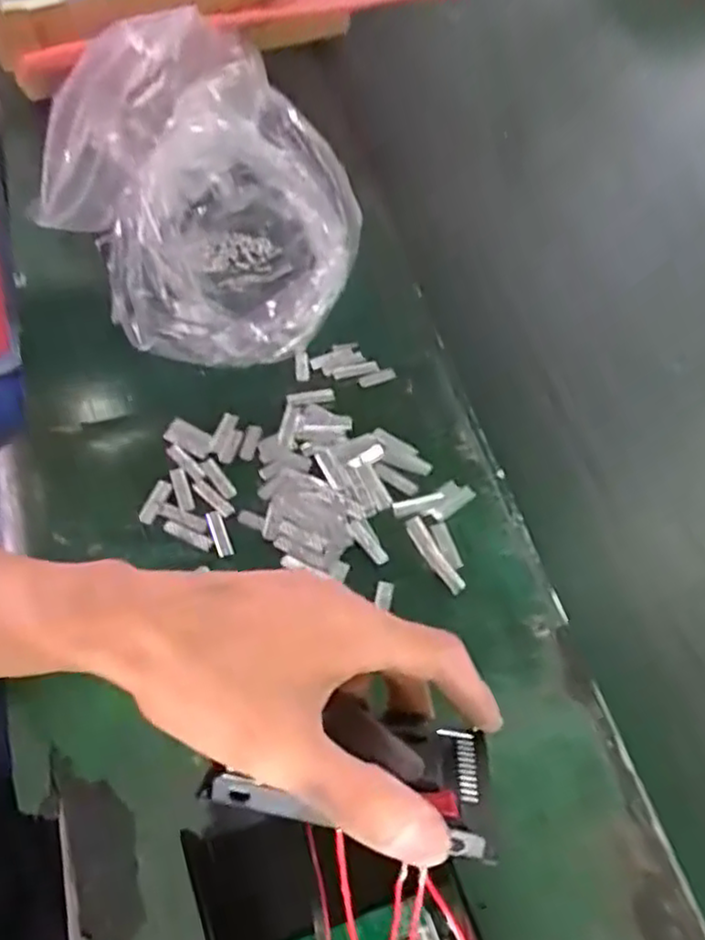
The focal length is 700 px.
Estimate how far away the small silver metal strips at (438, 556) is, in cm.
40.4
